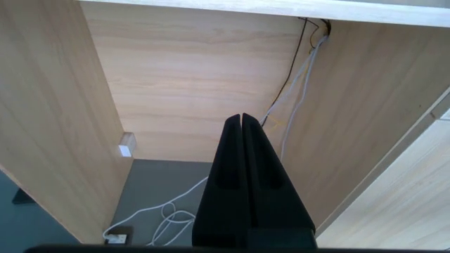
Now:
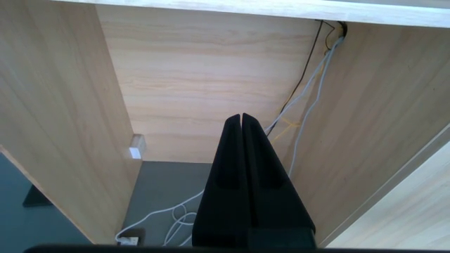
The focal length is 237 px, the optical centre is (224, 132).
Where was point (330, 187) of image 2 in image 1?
[314, 186]
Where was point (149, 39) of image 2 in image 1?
[135, 37]
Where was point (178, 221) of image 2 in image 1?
[166, 218]
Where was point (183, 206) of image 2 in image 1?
[172, 203]
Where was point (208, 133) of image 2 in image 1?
[198, 132]
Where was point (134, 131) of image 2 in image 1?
[124, 129]
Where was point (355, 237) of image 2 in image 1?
[337, 235]
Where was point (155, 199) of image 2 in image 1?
[144, 197]
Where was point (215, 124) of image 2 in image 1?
[204, 123]
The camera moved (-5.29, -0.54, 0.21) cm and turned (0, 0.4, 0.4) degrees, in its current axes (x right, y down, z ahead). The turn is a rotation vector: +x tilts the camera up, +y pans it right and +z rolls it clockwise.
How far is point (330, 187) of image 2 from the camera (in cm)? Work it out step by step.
Same point in image 1: (314, 186)
Lens distortion: small
Corrected for the turn = (314, 186) rotated by (0, -0.4, -0.4) degrees = (312, 185)
Disparity in x = 312 − 330 = -18 px
Pixels from centre = 312 − 224 = 88 px
Depth = (focal length × move right − pixels from centre × move ahead) ÷ disparity = (237 × (-5.29) − 88 × 0.21) ÷ (-18) = (-1253.73 − 18.48) ÷ (-18) = -1272.21 ÷ (-18) = 70.7 cm
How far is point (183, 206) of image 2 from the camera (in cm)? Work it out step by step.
Same point in image 1: (172, 203)
Lens distortion: small
Corrected for the turn = (172, 203) rotated by (0, -0.4, -0.4) degrees = (171, 203)
Disparity in x = 171 − 183 = -12 px
Pixels from centre = 171 − 224 = -53 px
Depth = (focal length × move right − pixels from centre × move ahead) ÷ disparity = (237 × (-5.29) − (-53) × 0.21) ÷ (-12) = (-1253.73 − (-11.13)) ÷ (-12) = -1242.6 ÷ (-12) = 103.5 cm
